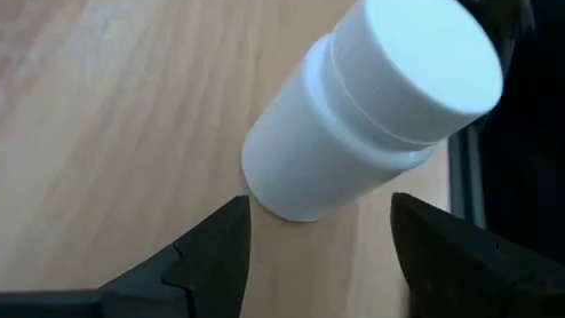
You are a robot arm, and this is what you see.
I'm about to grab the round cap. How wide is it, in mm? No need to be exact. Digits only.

33

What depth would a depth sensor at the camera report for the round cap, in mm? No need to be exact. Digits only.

71

